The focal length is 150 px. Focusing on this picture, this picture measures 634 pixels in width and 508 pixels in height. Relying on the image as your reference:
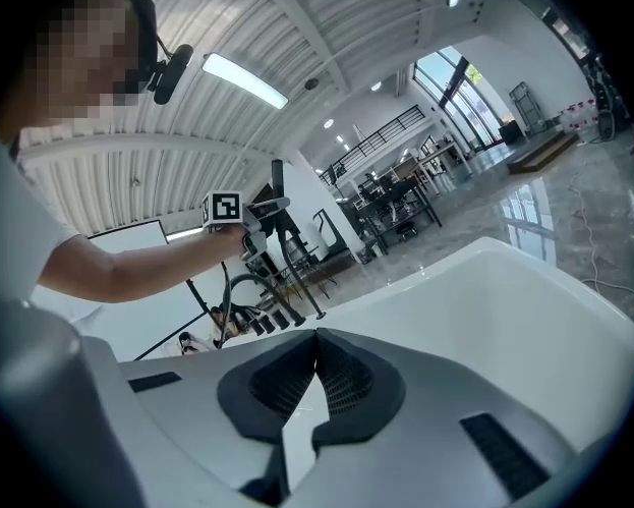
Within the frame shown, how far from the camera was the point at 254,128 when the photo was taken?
2.018m

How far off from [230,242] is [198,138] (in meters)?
2.444

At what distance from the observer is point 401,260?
76.06 inches

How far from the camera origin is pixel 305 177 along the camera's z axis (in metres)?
2.906

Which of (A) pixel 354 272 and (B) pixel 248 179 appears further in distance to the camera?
(B) pixel 248 179

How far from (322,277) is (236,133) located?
3193 millimetres

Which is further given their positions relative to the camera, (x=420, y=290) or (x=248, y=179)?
(x=248, y=179)

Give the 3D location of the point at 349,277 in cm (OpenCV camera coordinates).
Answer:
(56.2, 40.6, 261.4)

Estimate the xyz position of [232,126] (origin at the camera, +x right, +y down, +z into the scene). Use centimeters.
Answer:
(-125.6, -188.5, 171.8)

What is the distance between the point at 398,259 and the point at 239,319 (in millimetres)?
2351

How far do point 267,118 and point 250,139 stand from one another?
41.2 centimetres

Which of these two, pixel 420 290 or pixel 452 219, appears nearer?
pixel 420 290

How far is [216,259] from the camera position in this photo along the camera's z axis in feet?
0.888

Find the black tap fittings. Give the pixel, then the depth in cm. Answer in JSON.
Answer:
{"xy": [263, 320], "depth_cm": 70.0}

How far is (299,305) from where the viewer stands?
2.779 meters

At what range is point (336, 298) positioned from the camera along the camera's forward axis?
2.142 metres

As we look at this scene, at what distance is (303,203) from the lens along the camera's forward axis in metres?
3.785

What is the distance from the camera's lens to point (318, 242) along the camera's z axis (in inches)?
143.59
